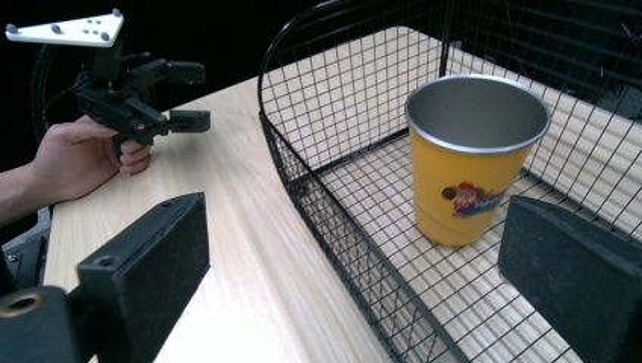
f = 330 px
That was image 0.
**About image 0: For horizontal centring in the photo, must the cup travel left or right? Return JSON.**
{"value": "left"}

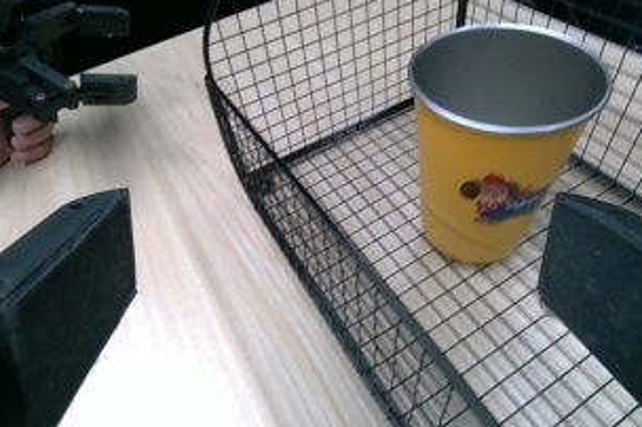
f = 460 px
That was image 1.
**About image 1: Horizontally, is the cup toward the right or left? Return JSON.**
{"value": "right"}

